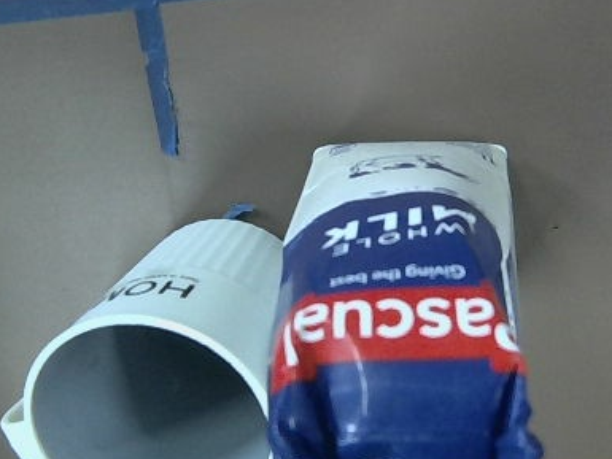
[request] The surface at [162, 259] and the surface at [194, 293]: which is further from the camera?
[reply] The surface at [162, 259]
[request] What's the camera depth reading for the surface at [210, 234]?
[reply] About 292 millimetres
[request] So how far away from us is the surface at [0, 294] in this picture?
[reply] About 336 millimetres
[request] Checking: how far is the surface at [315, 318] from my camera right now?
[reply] About 156 millimetres
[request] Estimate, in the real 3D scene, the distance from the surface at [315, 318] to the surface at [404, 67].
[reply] About 154 millimetres
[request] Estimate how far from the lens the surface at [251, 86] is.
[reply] About 292 millimetres
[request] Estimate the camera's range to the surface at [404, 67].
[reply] About 282 millimetres
